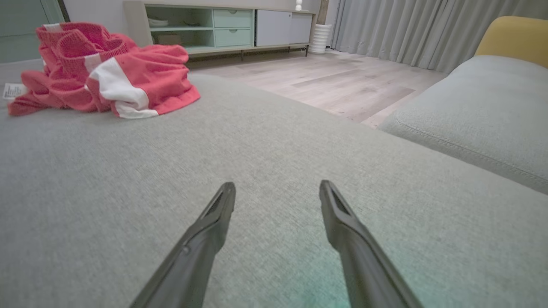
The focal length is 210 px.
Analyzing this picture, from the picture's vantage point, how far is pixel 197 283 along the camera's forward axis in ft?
0.21

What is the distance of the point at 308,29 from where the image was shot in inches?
101.86

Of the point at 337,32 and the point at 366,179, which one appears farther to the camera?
the point at 337,32

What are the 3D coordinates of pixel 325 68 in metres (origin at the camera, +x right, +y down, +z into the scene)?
(0.572, -1.148, 2.340)

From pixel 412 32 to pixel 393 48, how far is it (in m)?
0.29

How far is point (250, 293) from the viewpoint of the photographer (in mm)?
104

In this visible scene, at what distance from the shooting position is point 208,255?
0.245 feet

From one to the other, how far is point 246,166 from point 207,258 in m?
0.12

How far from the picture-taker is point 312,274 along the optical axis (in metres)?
0.11

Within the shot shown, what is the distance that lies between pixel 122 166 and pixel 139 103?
11.0cm

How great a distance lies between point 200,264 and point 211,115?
9.01 inches

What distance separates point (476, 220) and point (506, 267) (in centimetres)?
3.8

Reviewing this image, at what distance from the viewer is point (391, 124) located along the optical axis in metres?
0.44

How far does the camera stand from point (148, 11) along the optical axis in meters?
1.62

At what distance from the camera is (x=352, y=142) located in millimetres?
236

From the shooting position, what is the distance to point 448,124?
389 millimetres

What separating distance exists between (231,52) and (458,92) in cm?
238.7

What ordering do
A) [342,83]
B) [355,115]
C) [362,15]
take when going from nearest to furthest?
1. [355,115]
2. [342,83]
3. [362,15]

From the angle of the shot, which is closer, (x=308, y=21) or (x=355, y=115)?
(x=355, y=115)

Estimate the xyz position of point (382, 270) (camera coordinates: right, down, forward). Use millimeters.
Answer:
(32, 29, 61)

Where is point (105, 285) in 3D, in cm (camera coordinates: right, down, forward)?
(-8.8, 6.0, 10.7)

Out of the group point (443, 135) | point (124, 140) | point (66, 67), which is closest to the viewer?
point (124, 140)

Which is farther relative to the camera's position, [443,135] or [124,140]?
[443,135]
